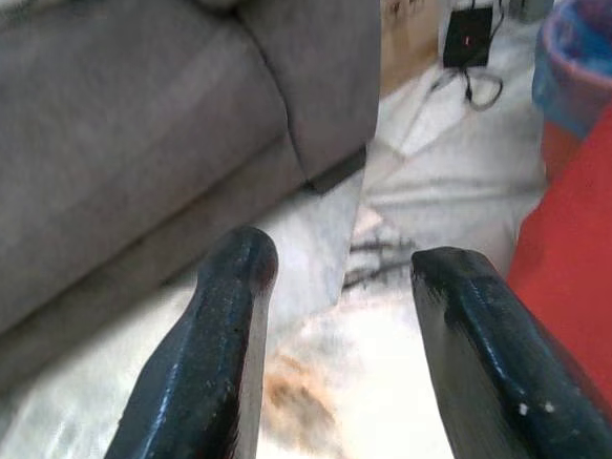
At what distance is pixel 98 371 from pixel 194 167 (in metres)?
0.445

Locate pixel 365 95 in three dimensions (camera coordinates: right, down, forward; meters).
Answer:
(0.100, -0.224, 0.710)

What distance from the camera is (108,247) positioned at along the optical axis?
1.972 feet

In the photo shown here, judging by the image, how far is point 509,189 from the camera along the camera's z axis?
2.455 ft

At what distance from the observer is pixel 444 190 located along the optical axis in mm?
782

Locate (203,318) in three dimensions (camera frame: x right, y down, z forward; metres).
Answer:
(-0.016, 0.014, 0.066)

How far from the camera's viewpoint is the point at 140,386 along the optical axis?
0.197 ft

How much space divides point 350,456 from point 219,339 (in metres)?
0.601

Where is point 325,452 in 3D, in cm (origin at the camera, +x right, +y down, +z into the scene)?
(2.8, 31.3, 59.0)

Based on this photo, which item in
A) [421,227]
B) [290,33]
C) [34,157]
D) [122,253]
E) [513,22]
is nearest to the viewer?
[34,157]

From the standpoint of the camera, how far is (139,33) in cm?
54.3

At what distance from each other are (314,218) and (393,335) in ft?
0.906

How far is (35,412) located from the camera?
755 millimetres

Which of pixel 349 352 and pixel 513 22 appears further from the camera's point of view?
pixel 513 22

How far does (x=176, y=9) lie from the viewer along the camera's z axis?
55.1 cm

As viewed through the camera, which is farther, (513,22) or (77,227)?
(513,22)

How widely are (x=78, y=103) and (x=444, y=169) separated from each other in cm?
61.5

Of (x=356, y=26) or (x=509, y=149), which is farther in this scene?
(x=509, y=149)

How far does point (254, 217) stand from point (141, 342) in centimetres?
31.0

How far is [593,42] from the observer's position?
0.602m

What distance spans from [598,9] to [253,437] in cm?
78.5

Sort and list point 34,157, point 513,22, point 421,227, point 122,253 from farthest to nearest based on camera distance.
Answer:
point 513,22
point 421,227
point 122,253
point 34,157

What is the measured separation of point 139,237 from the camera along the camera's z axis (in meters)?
0.642
